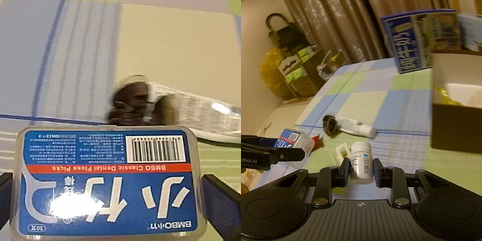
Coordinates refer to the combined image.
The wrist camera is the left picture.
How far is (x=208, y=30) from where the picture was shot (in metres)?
0.387

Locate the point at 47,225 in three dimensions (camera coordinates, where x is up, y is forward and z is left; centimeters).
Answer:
(-4.3, 13.2, 2.9)

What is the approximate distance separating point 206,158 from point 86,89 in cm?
12.8

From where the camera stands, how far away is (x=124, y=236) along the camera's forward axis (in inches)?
5.20

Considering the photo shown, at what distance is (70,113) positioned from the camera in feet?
0.998

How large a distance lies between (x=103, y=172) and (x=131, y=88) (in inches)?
5.67

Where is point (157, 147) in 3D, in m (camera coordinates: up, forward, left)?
(-0.012, 0.152, -0.016)

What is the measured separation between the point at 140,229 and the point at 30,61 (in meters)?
0.243

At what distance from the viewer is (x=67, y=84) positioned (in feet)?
1.049

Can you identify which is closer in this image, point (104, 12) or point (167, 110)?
point (167, 110)

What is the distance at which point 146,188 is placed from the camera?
142mm

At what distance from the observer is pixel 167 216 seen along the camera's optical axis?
0.136 meters

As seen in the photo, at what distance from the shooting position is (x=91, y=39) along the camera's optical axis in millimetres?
356

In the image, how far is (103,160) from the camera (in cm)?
14.7

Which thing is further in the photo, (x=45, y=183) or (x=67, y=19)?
(x=67, y=19)

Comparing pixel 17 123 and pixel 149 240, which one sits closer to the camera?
pixel 149 240

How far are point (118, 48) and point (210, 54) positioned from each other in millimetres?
103
